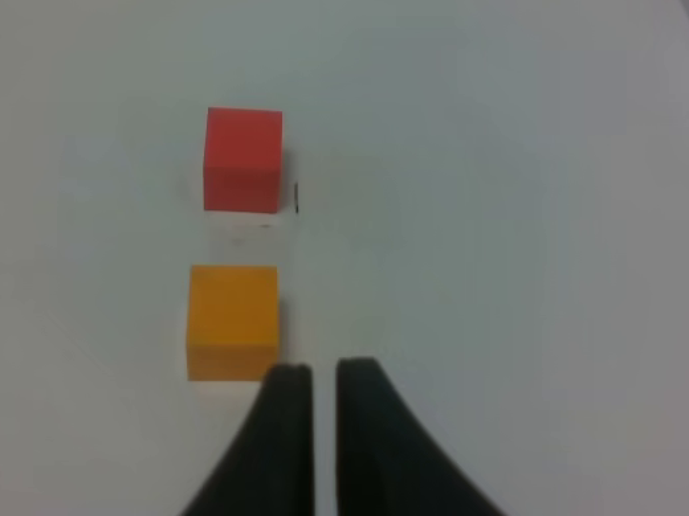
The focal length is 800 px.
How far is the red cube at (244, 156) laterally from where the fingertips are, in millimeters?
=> It's 17 mm left.
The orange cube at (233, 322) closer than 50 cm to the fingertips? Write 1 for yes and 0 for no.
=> 1
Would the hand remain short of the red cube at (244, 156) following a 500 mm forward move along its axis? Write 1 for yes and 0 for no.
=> 0
